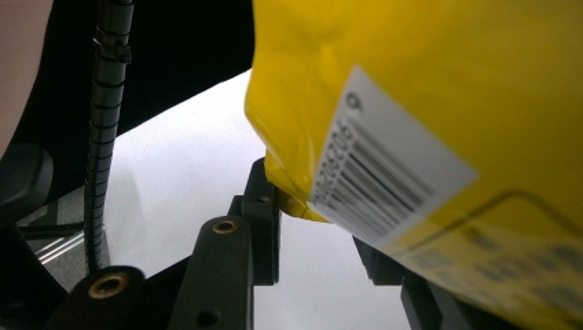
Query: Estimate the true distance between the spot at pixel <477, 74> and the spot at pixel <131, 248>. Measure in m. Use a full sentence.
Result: The real-world distance between the spot at pixel <477, 74> and the spot at pixel <131, 248> is approximately 0.298 m.
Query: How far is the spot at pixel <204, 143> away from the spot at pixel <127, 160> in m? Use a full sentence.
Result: Taking depth into account, the spot at pixel <204, 143> and the spot at pixel <127, 160> are 0.096 m apart.
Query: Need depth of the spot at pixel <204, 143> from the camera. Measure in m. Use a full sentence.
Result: The spot at pixel <204, 143> has a depth from the camera of 0.333 m.
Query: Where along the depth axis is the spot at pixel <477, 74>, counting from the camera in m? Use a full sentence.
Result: From the lens, the spot at pixel <477, 74> is about 0.036 m away.
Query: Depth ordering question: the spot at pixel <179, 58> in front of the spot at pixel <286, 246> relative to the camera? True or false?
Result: false
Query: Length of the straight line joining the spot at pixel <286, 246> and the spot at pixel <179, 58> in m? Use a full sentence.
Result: Going straight from the spot at pixel <286, 246> to the spot at pixel <179, 58> covers 0.768 m.
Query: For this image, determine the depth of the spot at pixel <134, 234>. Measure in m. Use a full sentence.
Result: In this image, the depth of the spot at pixel <134, 234> is roughly 0.276 m.
